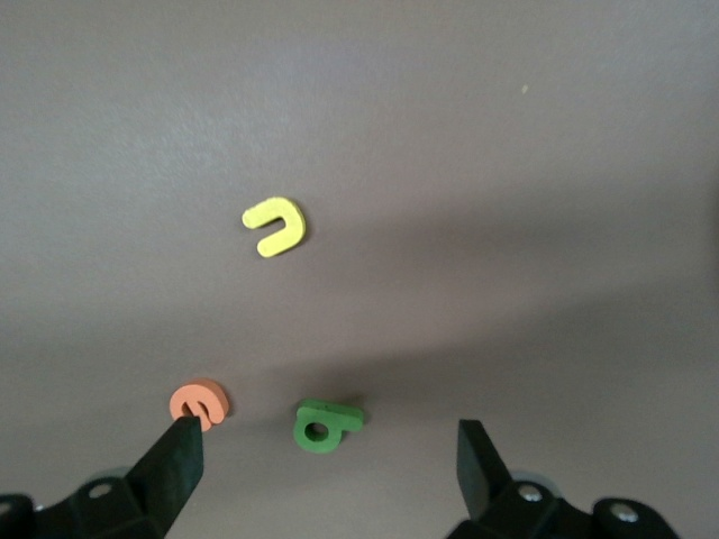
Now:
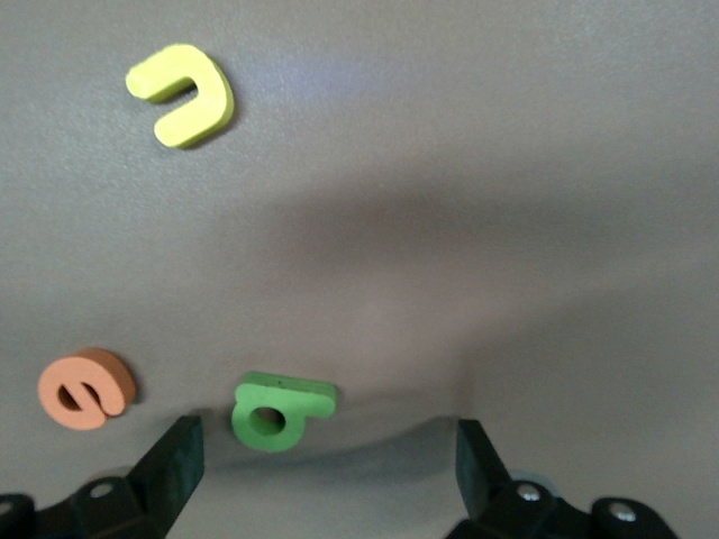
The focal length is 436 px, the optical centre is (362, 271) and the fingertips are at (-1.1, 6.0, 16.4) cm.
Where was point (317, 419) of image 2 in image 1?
[350, 432]
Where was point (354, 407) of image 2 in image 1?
[376, 424]
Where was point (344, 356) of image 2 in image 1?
[370, 390]
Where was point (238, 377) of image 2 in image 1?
[299, 402]
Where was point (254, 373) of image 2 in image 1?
[309, 399]
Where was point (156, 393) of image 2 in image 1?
[243, 410]
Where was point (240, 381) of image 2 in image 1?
[300, 405]
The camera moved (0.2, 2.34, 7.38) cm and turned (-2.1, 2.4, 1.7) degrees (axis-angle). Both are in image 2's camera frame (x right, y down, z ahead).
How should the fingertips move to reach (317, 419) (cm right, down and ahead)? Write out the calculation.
Match in image 1: (350, 432)
Lens distortion: small
Without the rotation = (350, 432) rotated by (2.1, -2.4, -1.7) degrees = (336, 415)
Shift in x = 336 − 317 = 19 px
Pixels from centre = 336 − 362 = -26 px
Depth = (focal length × move right − pixels from centre × move ahead) / shift = (436 × 0.2 − (-26) × 7.38) / 19 = (87.2 − (-191.88)) / 19 = 279.08 / 19 = 14.7 cm
Right of the camera = (x − centre x) × depth / focal length = (317 − 362) × 14.7 / 436 = -1.5 cm
Down from the camera = (y − centre y) × depth / focal length = (419 − 271) × 14.7 / 436 = 5.0 cm
From the fingertips = (right, down, depth) − fingertips = (-1.5, 5.0, 14.7) − (-1.1, 6.0, 16.4) = (-0.4, -1.0, -1.7) cm
Between the fingers? maybe
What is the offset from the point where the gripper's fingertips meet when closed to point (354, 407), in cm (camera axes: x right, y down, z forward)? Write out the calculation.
Match in image 1: (376, 424)
Lens distortion: small
Without the rotation = (376, 424) rotated by (2.1, -2.4, -1.7) degrees = (362, 406)
Shift in x = 362 − 354 = 8 px, too small to triangulate
Estimated depth ≈ 14.8 cm
Right of the camera = (x − centre x) × depth / focal length = (354 − 362) × 14.8 / 436 = -0.3 cm
Down from the camera = (y − centre y) × depth / focal length = (407 − 271) × 14.8 / 436 = 4.6 cm
From the fingertips = (right, down, depth) − fingertips = (-0.3, 4.6, 14.8) − (-1.1, 6.0, 16.4) = (0.8, -1.4, -1.6) cm
Between the fingers? maybe
